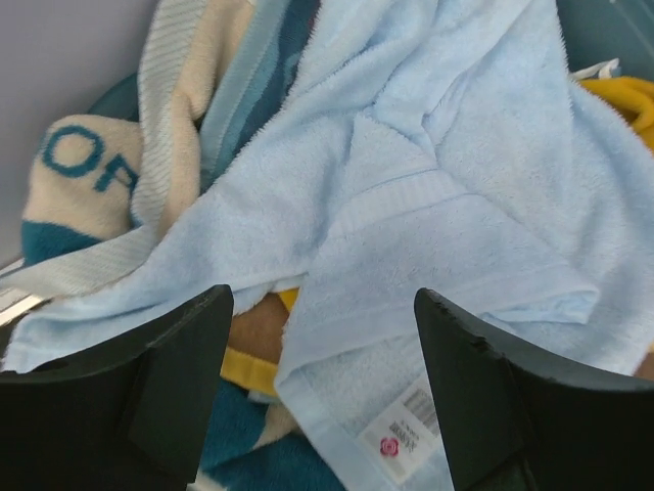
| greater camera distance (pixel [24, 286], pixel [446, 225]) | Pixel [446, 225] |
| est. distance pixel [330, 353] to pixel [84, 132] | 16.1 centimeters |
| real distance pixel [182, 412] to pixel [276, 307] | 11.9 centimeters |
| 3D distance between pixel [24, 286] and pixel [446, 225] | 20.5 centimeters |
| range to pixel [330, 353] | 19.1 centimeters |
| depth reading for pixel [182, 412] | 10.3 centimeters |
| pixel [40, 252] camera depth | 17.8 centimeters |
